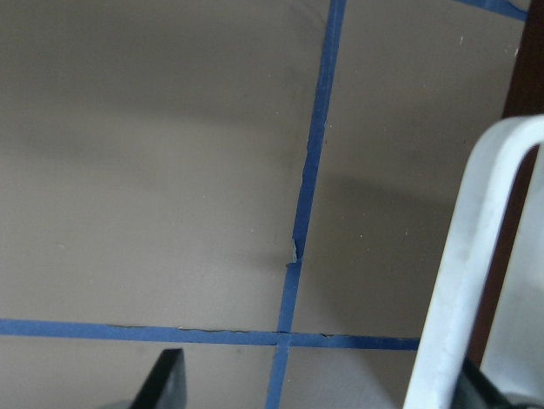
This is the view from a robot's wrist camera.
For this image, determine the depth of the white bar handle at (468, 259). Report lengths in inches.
It's roughly 5.2 inches from the lens.
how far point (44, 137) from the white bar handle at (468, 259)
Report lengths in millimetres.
approx 218 millimetres
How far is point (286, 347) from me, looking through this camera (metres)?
Depth: 0.278 metres.
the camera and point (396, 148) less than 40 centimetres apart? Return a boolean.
true
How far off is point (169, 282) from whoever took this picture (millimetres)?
It's about 253 millimetres away.
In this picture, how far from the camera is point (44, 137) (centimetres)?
22.3 centimetres from the camera.
